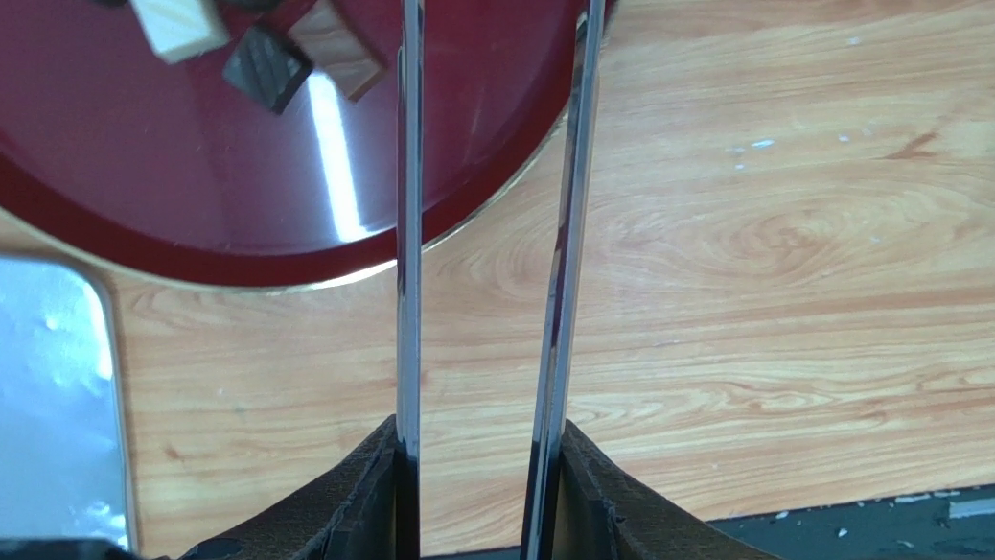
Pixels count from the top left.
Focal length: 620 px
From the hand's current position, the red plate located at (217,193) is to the left.
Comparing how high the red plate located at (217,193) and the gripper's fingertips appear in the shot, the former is higher.
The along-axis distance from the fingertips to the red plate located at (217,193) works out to 15 centimetres.
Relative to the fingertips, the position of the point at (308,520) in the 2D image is lower.
